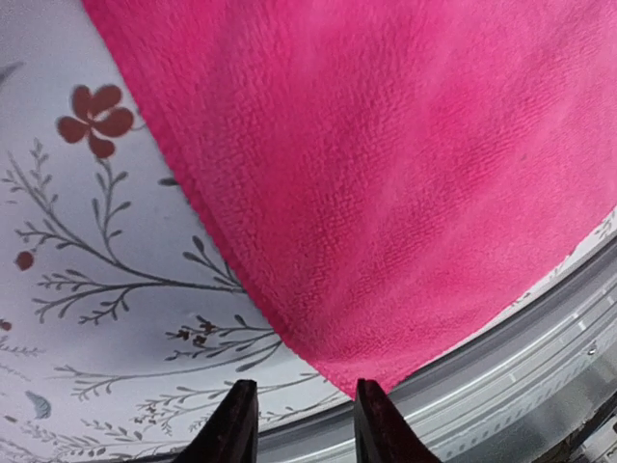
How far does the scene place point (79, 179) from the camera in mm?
69

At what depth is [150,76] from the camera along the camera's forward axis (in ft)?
0.204

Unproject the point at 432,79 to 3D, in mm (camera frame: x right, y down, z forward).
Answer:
(33, -38, 75)

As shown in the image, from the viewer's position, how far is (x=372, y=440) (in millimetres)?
67

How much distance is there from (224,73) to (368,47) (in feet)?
0.112

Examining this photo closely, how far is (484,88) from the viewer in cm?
7.9

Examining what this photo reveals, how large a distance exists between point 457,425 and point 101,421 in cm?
21.0

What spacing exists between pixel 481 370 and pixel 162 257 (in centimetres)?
16.7

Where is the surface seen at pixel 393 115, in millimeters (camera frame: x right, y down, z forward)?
(22, -28, 78)

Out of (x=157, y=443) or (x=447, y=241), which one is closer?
(x=447, y=241)

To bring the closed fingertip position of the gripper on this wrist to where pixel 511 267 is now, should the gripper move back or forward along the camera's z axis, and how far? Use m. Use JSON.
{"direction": "forward", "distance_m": 0.020}

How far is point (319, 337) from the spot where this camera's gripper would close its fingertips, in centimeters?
2.0

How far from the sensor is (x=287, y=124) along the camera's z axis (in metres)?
0.074

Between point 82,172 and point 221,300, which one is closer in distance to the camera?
point 82,172

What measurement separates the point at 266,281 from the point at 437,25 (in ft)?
0.275

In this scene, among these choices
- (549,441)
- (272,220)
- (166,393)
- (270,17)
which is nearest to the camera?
(270,17)

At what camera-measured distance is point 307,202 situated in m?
0.084

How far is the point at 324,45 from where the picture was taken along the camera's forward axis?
6.7 cm

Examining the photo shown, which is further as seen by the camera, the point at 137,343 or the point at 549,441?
the point at 549,441

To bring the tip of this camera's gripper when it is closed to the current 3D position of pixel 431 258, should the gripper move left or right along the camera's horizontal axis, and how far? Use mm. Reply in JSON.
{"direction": "right", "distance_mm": 41}

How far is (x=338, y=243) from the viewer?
9.1 centimetres

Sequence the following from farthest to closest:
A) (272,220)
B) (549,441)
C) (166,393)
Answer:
(549,441), (166,393), (272,220)

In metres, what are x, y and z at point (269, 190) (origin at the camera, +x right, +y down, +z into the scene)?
(-0.009, -0.009, 0.080)

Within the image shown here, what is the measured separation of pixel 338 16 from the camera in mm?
64

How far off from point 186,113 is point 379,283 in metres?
0.074

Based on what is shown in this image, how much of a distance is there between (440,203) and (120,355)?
0.381 ft

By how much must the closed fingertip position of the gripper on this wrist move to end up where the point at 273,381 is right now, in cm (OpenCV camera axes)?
(-1.2, 0.6, 2.1)
